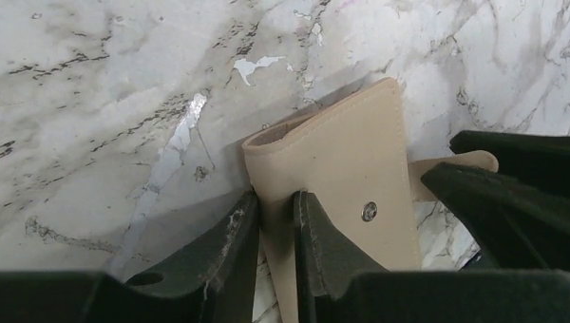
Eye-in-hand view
The distance between the camera and pixel (469, 268) comes out to 29.0 centimetres.
The range from the camera to pixel (0, 51) is 9.7 centimetres.
Relative to the camera, pixel (218, 212) sits at a depth of 14.6 centimetres.
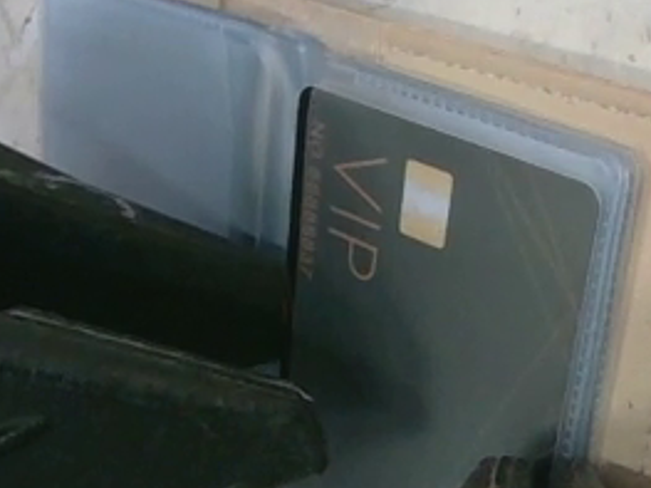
The distance between the camera and pixel (607, 30) comes out to 13.7 centimetres.
The range from the camera to pixel (154, 172) is 21.1 centimetres.
Relative to the camera, pixel (35, 97) sits at a depth of 25.4 centimetres.
